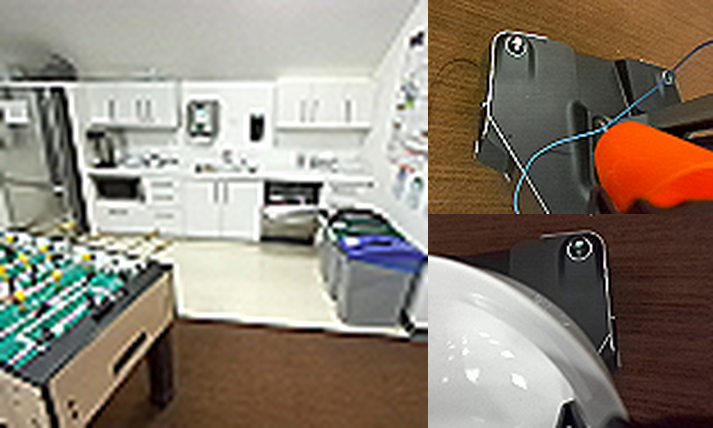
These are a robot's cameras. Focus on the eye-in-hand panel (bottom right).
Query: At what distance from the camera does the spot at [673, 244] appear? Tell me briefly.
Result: Measured from the camera, the spot at [673, 244] is 68.9 centimetres away.
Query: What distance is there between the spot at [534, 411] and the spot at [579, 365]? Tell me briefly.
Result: Going straight from the spot at [534, 411] to the spot at [579, 365] covers 6.2 centimetres.
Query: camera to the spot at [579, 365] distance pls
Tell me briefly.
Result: From the viewpoint of this photo, the spot at [579, 365] is 11.9 centimetres away.
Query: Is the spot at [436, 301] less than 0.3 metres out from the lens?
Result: Yep.
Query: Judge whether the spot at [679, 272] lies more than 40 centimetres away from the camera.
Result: Yep.
